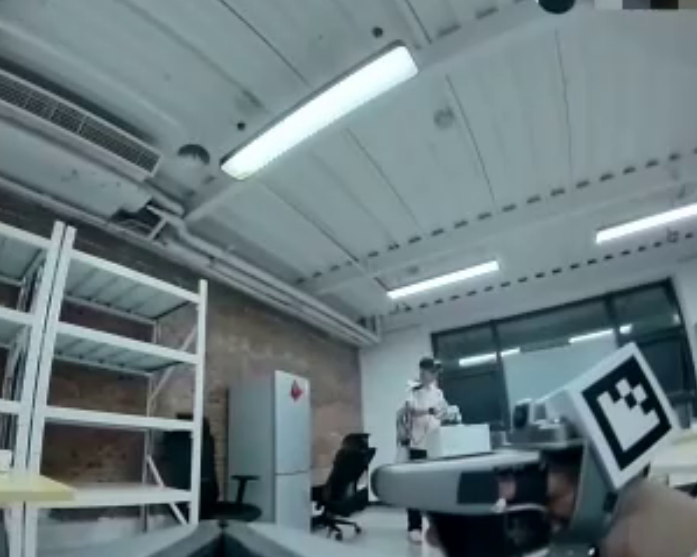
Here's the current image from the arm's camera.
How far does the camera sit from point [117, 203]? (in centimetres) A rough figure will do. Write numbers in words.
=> Two hundred sixteen centimetres
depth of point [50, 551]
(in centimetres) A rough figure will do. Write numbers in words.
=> One hundred thirteen centimetres
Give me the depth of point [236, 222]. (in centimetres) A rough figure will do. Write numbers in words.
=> Three hundred seventeen centimetres
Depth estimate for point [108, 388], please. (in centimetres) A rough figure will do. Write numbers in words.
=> One hundred ninety-three centimetres
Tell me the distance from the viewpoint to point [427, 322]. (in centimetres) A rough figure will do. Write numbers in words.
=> Five hundred fifty-eight centimetres
